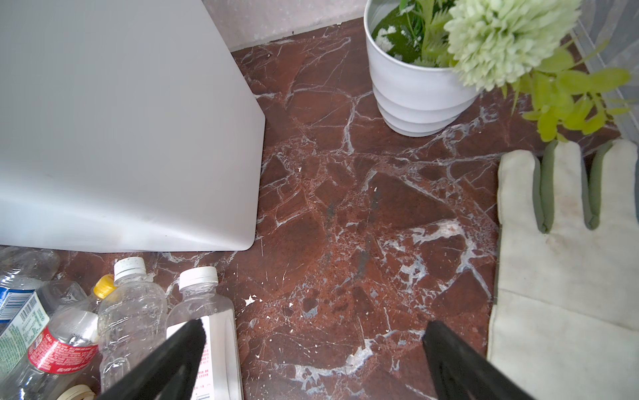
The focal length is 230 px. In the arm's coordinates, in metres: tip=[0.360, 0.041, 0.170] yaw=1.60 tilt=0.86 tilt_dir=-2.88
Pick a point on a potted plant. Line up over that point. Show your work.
Potted plant: at (476, 61)
Spot straight below the gripper: (347, 307)
Gap right in the picture ~ 0.101 m
Gap up in the picture ~ 0.136 m
Picture right, in the arm's axes = (cos(yaw), sin(yaw)) = (cos(1.60), sin(1.60)) = (-0.029, 1.000)
Picture up, in the arm's axes = (-sin(yaw), cos(yaw)) = (-1.000, -0.029)
Move = gap right * picture right + gap up * picture up = 0.101 * (-0.029, 1.000) + 0.136 * (-1.000, -0.029) = (-0.139, 0.097) m
Goal = tip + move = (0.360, 0.041) + (-0.139, 0.097) = (0.221, 0.138) m
Distance to move = sqrt((-0.139)**2 + 0.097**2) = 0.169 m
Lined up before moving (within 0.02 m)? 0.169 >= 0.02, so no
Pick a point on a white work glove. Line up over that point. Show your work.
White work glove: at (564, 318)
Spot straight below the gripper: (347, 307)
Gap right in the picture ~ 0.184 m
Gap up in the picture ~ -0.007 m
Picture right, in the arm's axes = (cos(yaw), sin(yaw)) = (cos(1.60), sin(1.60)) = (-0.029, 1.000)
Picture up, in the arm's axes = (-sin(yaw), cos(yaw)) = (-1.000, -0.029)
Move = gap right * picture right + gap up * picture up = 0.184 * (-0.029, 1.000) + (-0.007) * (-1.000, -0.029) = (0.002, 0.184) m
Goal = tip + move = (0.360, 0.041) + (0.002, 0.184) = (0.362, 0.225) m
Distance to move = sqrt(0.002**2 + 0.184**2) = 0.184 m
Lined up before moving (within 0.02 m)? 0.184 >= 0.02, so no
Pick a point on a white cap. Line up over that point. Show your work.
White cap: at (203, 274)
Spot straight below the gripper: (347, 307)
Gap right in the picture ~ -0.155 m
Gap up in the picture ~ 0.033 m
Picture right, in the arm's axes = (cos(yaw), sin(yaw)) = (cos(1.60), sin(1.60)) = (-0.029, 1.000)
Picture up, in the arm's axes = (-sin(yaw), cos(yaw)) = (-1.000, -0.029)
Move = gap right * picture right + gap up * picture up = -0.155 * (-0.029, 1.000) + 0.033 * (-1.000, -0.029) = (-0.029, -0.156) m
Goal = tip + move = (0.360, 0.041) + (-0.029, -0.156) = (0.331, -0.115) m
Distance to move = sqrt((-0.029)**2 + (-0.156)**2) = 0.159 m
Lined up before moving (within 0.02 m)? 0.159 >= 0.02, so no
